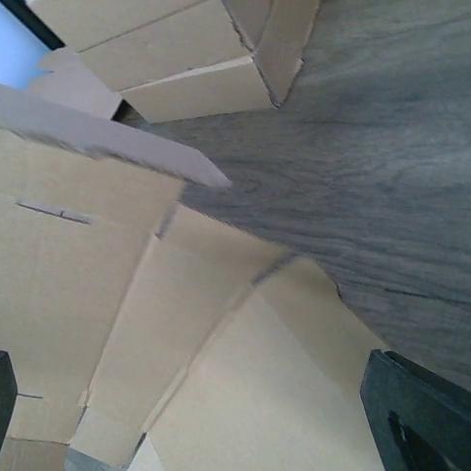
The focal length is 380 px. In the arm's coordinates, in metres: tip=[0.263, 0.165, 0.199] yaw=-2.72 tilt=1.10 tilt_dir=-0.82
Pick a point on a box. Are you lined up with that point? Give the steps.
Box: pixel (175, 342)
Where the gripper would land if it went straight down: (359, 433)
Offset right in the picture ≈ -0.067 m
Offset up in the picture ≈ 0.042 m
Picture right, in the arm's axes = (cos(yaw), sin(yaw)) = (cos(-2.72), sin(-2.72)) = (-0.912, -0.409)
Picture up, in the arm's axes = (-sin(yaw), cos(yaw)) = (0.409, -0.912)
Move = offset right · picture right + offset up · picture up = -0.067 · (-0.912, -0.409) + 0.042 · (0.409, -0.912) = (0.078, -0.011) m
New position = tip + move = (0.263, 0.165) + (0.078, -0.011) = (0.341, 0.154) m
Distance to move = √(0.078² + (-0.011)²) = 0.079 m
Lined up (within 0.02 m)? 0.079 ≥ 0.02, so no
